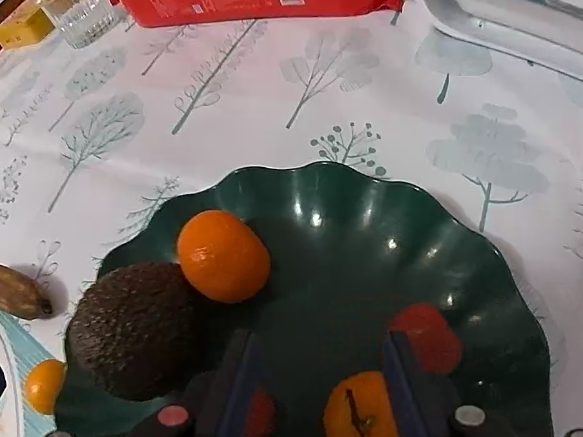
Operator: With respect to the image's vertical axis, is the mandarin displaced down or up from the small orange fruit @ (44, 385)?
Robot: up
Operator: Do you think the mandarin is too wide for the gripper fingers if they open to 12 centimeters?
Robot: no
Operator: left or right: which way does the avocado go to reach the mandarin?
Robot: right
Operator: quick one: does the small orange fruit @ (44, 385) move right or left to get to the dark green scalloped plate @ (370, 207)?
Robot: right
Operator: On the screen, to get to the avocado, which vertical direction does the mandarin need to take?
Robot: down
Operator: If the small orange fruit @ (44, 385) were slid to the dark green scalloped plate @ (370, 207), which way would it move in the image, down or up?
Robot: up
